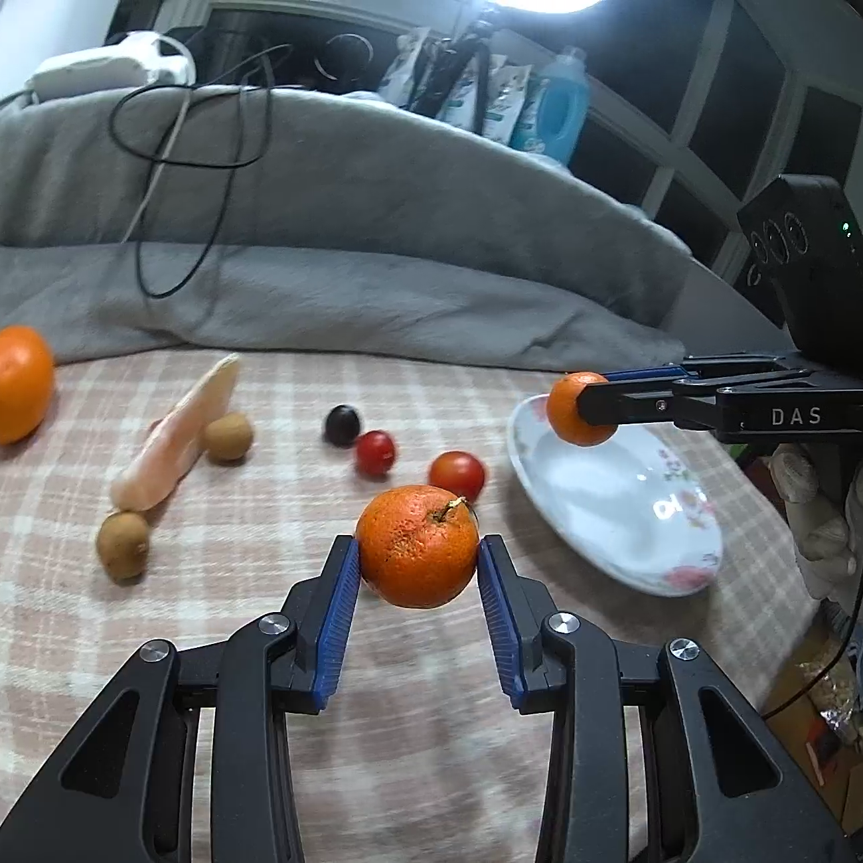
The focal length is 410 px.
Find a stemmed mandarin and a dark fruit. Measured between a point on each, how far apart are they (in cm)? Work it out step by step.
Stemmed mandarin: at (417, 546), depth ~ 11.3 cm
Dark fruit: at (341, 425), depth ~ 23.1 cm
Gap across the image ~ 5.9 cm
Depth gap = 23.1 - 11.3 = 11.8 cm
Distance = sqrt(gap across the image**2 + depth gap**2) = sqrt(5.9**2 + 11.8**2) = 13.2 cm
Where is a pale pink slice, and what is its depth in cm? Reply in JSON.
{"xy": [178, 442], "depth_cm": 17.8}
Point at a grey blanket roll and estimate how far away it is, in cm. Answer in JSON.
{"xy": [308, 279], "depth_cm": 27.6}
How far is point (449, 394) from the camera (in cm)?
31.7
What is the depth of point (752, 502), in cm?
34.4
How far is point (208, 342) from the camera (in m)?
0.263
